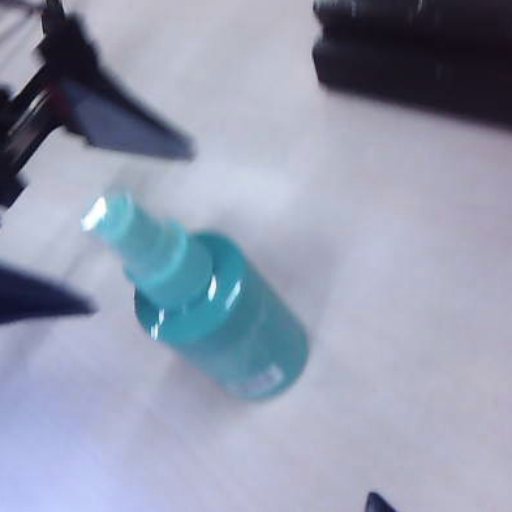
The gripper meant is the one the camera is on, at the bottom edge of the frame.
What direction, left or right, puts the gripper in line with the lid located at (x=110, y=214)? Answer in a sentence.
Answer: Relative to the gripper, the lid located at (x=110, y=214) is on the left.
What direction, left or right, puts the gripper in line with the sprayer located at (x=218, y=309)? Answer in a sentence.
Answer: Relative to the gripper, the sprayer located at (x=218, y=309) is on the right.
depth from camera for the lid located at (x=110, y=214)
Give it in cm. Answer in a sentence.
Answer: The camera sees the lid located at (x=110, y=214) at a depth of 18.4 cm.
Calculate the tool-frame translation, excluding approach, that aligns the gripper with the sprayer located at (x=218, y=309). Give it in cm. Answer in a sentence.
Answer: Aligning the claw with the sprayer located at (x=218, y=309) in gripper coordinates takes 1.6 cm to the right and 3.6 cm down.
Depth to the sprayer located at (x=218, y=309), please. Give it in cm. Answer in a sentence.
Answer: The scene depth at the sprayer located at (x=218, y=309) is 20.6 cm.
